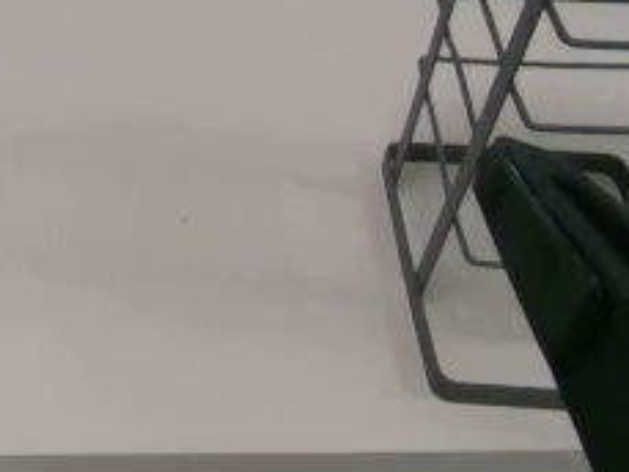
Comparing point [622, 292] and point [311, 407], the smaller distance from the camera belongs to point [622, 292].
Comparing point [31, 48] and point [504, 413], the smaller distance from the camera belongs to point [504, 413].
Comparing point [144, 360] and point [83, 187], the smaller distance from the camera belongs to point [144, 360].
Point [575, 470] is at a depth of 37.5 cm.
